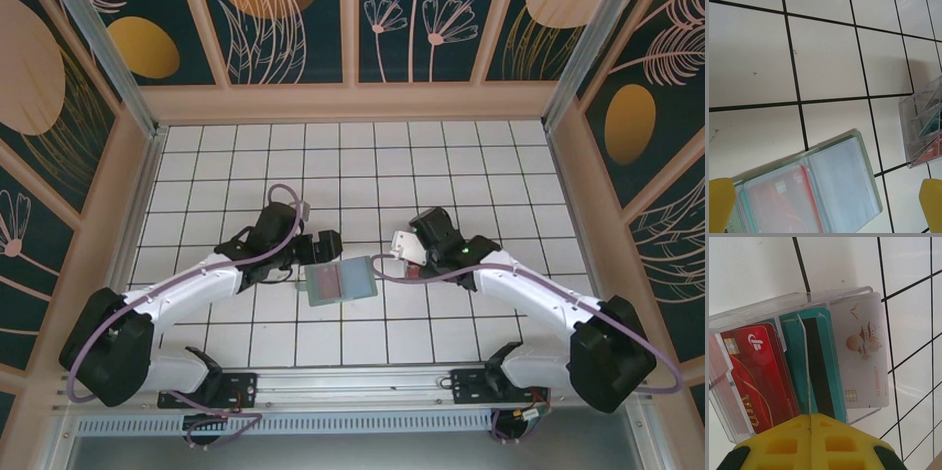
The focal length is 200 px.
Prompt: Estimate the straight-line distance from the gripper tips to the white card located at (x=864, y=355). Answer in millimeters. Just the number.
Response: 74

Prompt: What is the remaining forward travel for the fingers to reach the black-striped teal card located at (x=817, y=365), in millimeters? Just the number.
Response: 50

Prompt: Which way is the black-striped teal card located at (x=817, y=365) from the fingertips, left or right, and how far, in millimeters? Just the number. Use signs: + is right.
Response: 5

